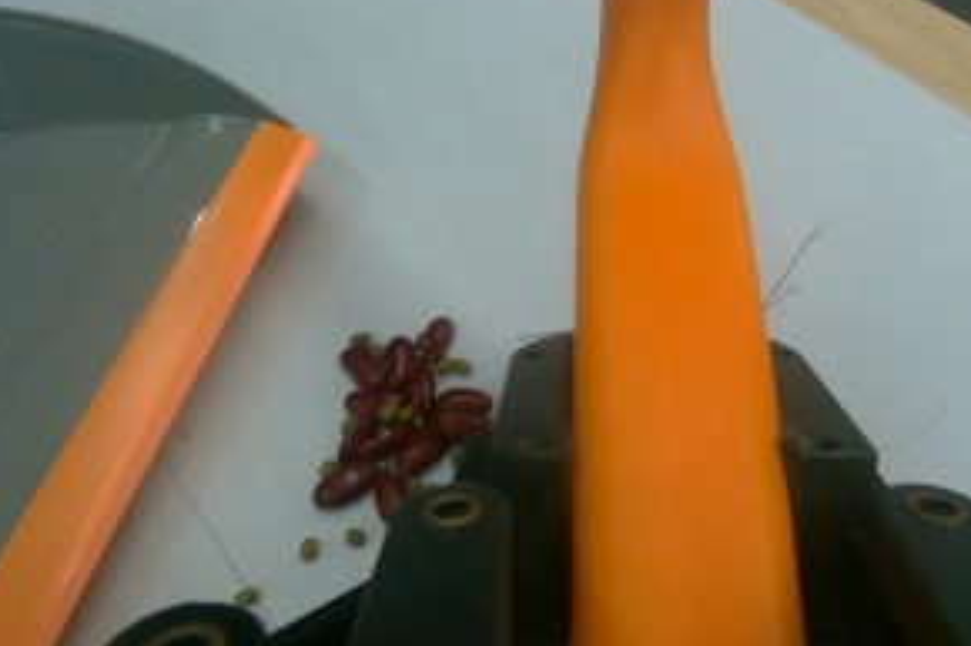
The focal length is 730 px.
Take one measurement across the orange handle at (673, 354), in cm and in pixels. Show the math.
True size ≈ 2.3 cm
Edges: (574, 354), (768, 354)
Size in pixels = 768 - 574 = 194 px
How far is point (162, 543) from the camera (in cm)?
17.0
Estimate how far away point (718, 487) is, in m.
0.077
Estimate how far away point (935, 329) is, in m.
0.225
